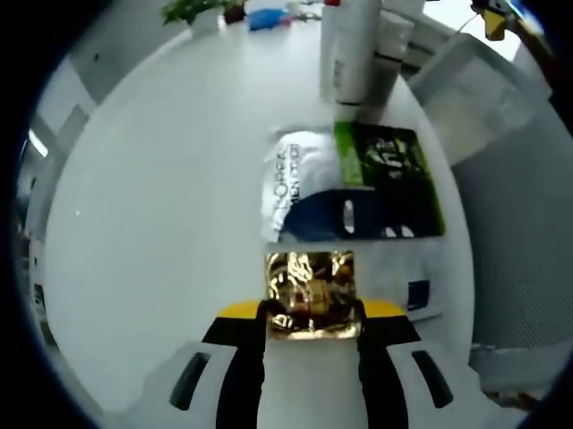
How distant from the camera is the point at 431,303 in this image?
0.120m

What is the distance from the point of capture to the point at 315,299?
4.83 inches

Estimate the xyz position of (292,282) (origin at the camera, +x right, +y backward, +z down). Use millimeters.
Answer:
(-9, -127, 43)

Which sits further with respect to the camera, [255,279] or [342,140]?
[342,140]

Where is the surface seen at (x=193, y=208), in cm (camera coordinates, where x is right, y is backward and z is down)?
(-9.7, -14.6, -1.0)

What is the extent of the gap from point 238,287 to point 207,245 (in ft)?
0.139

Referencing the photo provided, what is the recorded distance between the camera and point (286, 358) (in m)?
0.109

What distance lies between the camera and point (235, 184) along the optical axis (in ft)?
0.502

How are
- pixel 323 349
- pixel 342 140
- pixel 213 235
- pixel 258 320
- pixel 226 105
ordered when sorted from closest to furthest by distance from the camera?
1. pixel 258 320
2. pixel 323 349
3. pixel 213 235
4. pixel 342 140
5. pixel 226 105

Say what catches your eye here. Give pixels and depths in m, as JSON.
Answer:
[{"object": "white-and-blue sachet", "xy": [300, 183], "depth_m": 0.150}, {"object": "crinkled gold foil sachet", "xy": [310, 293], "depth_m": 0.124}]

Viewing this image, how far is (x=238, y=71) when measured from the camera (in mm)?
226

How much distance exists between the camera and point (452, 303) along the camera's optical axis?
4.63 inches

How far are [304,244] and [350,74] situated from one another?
13.8cm

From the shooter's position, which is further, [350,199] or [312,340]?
[350,199]

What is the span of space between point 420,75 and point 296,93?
0.203 meters

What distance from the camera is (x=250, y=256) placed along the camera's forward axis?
0.134 meters

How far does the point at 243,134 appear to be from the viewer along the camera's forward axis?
172 millimetres

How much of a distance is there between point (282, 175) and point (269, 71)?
0.655ft
